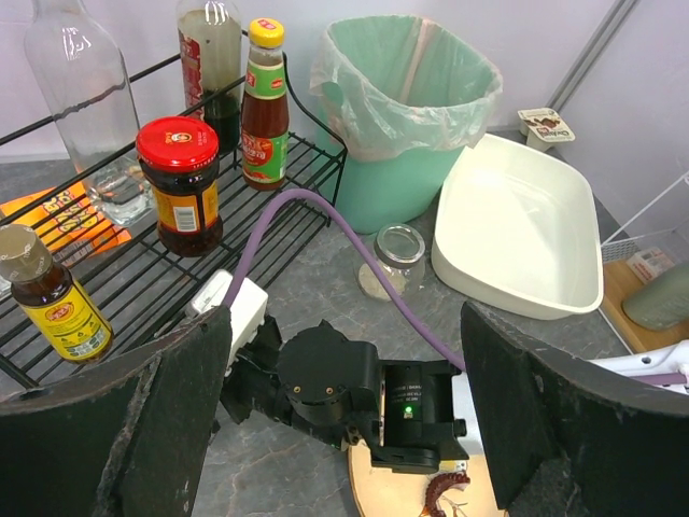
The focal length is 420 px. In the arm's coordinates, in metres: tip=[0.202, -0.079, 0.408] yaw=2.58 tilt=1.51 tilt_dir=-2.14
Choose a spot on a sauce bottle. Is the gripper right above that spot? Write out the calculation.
Sauce bottle: at (264, 105)
Going straight down, the gripper lands at: (280, 489)
Gap right in the image ≈ -0.061 m
Gap up in the image ≈ 0.310 m
Image right, in the arm's axes = (cos(yaw), sin(yaw)) = (cos(2.58), sin(2.58)) = (-0.846, 0.533)
Image up, in the arm's axes = (-sin(yaw), cos(yaw)) = (-0.533, -0.846)
Move = gap right × image right + gap up × image up = -0.061 × (-0.846, 0.533) + 0.310 × (-0.533, -0.846) = (-0.114, -0.295) m
Goal = tip + move = (0.202, -0.079) + (-0.114, -0.295) = (0.088, -0.374) m
Length of the move = √((-0.114)² + (-0.295)²) = 0.316 m
Lined up (within 0.02 m)? 0.316 ≥ 0.02, so no
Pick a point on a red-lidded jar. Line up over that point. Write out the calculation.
Red-lidded jar: at (176, 145)
Going straight down, the gripper lands at: (280, 489)
Gap right in the image ≈ -0.123 m
Gap up in the image ≈ 0.213 m
Image right, in the arm's axes = (cos(yaw), sin(yaw)) = (cos(2.58), sin(2.58)) = (-0.846, 0.533)
Image up, in the arm's axes = (-sin(yaw), cos(yaw)) = (-0.533, -0.846)
Move = gap right × image right + gap up × image up = -0.123 × (-0.846, 0.533) + 0.213 × (-0.533, -0.846) = (-0.009, -0.246) m
Goal = tip + move = (0.202, -0.079) + (-0.009, -0.246) = (0.193, -0.325) m
Length of the move = √((-0.009)² + (-0.246)²) = 0.246 m
Lined up already (within 0.02 m)? 0.246 ≥ 0.02, so no
